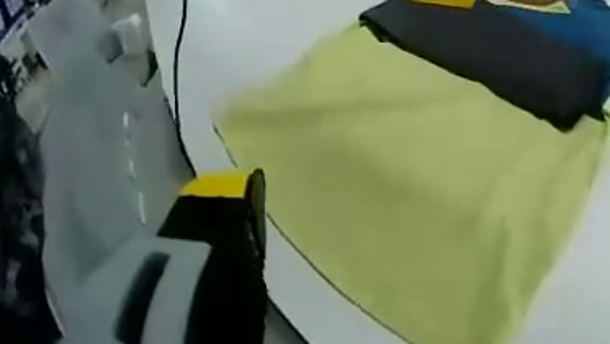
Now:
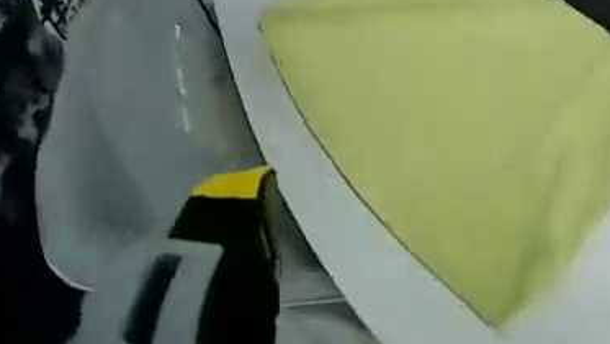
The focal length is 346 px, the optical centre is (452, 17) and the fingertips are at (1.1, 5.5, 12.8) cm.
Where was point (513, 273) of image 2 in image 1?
[475, 327]
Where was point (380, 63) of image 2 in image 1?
[330, 161]
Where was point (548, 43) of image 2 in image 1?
[479, 133]
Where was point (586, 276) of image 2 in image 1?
[542, 328]
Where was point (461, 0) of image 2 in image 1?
[398, 98]
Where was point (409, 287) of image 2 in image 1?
out of view
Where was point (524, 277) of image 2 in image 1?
[485, 331]
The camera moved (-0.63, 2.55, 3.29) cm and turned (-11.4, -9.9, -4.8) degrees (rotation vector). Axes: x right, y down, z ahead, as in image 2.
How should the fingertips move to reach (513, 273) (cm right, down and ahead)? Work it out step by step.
Same point in image 1: (475, 327)
Lens distortion: too large to triangulate
Estimated depth ≈ 14.6 cm
Right of the camera ≈ 3.2 cm
Down from the camera ≈ 13.7 cm
Offset = (right, down, depth) - fingertips = (3.2, 13.7, 14.6) - (1.1, 5.5, 12.8) = (2.1, 8.2, 1.8) cm
Would the fingertips close on that exact spot? no
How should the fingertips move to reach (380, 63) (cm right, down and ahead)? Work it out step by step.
Same point in image 1: (330, 161)
Lens distortion: too large to triangulate
Estimated depth ≈ 27.1 cm
Right of the camera ≈ -5.8 cm
Down from the camera ≈ 3.7 cm
Offset = (right, down, depth) - fingertips = (-5.8, 3.7, 27.1) - (1.1, 5.5, 12.8) = (-6.9, -1.8, 14.3) cm
Would the fingertips close on that exact spot? no
